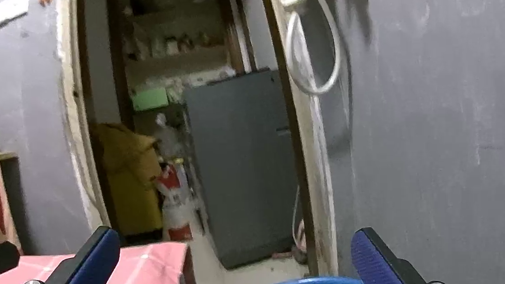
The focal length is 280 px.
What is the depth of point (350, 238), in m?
0.882
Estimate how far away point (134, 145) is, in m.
1.656
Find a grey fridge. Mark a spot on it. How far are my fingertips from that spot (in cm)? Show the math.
Where the fingertips would meet: at (234, 224), depth ≈ 12.9 cm
Grey fridge: at (238, 118), depth ≈ 117.8 cm
Ahead = object depth - fingertip depth = 117.8 - 12.9 = 104.9 cm
Right of the fingertips ≈ 2.7 cm
Down from the fingertips ≈ -16.1 cm
Total distance = √(ahead² + right² + down²) = √(104.9² + 2.7² + (-16.1)²) = 106.2 cm
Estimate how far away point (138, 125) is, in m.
1.893
